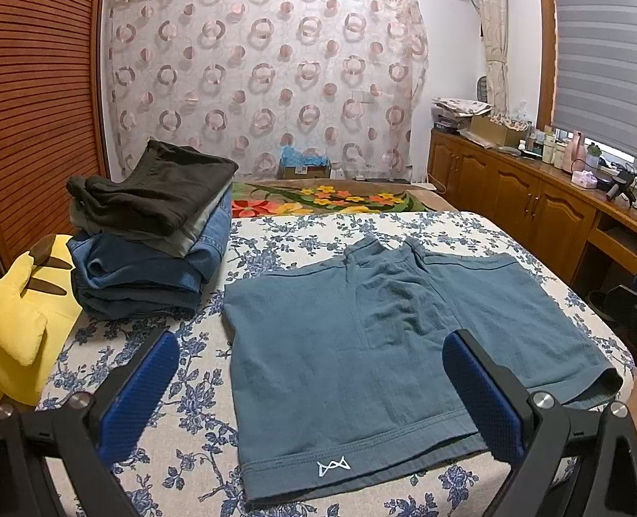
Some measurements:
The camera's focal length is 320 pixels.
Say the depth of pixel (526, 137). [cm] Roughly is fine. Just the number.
156
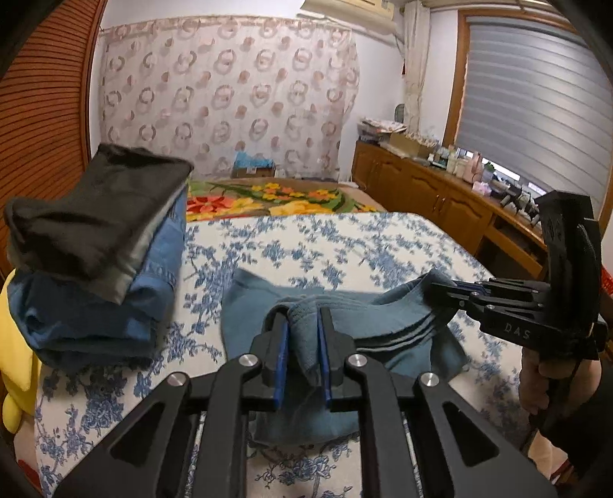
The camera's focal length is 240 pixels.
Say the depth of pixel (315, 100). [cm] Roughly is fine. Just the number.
173
